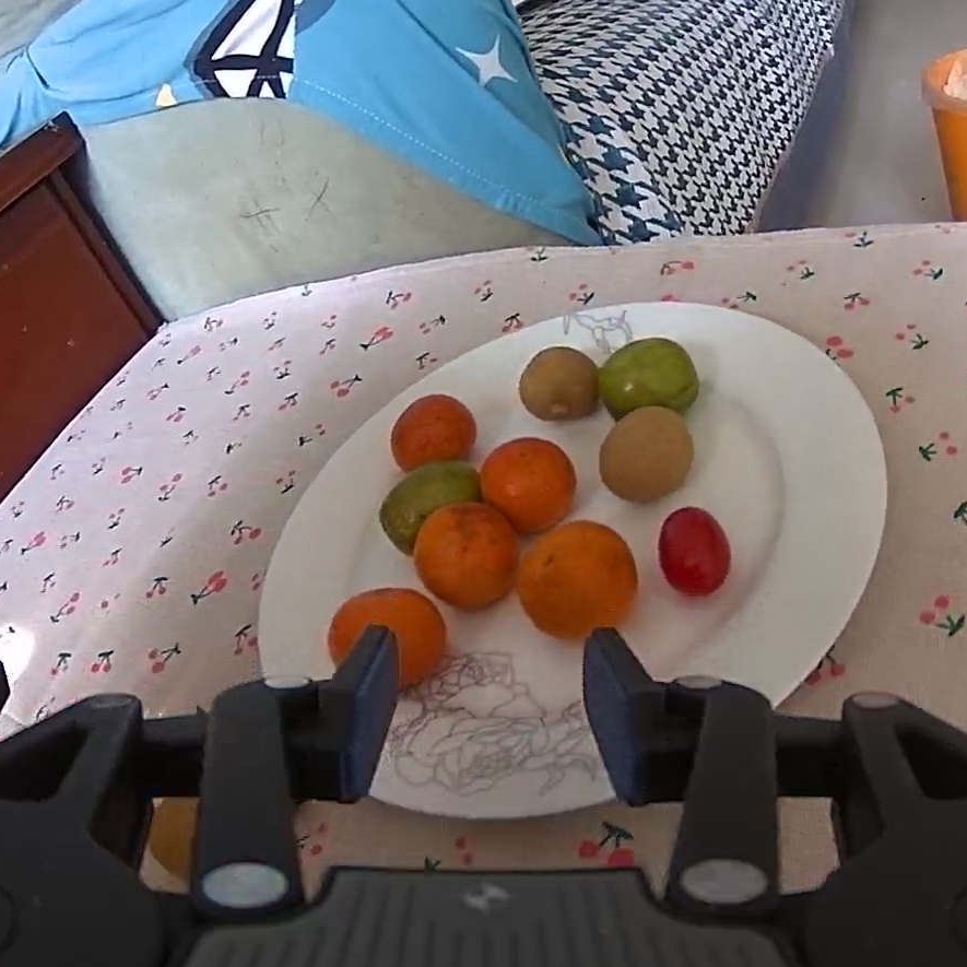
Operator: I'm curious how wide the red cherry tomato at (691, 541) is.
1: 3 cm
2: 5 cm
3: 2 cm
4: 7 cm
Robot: 3
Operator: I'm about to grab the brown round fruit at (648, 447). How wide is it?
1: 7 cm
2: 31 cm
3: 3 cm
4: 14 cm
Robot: 3
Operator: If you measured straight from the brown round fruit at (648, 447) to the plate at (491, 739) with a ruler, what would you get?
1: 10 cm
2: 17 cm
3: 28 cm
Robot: 1
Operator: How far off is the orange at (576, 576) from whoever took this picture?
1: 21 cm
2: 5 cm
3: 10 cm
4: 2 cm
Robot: 1
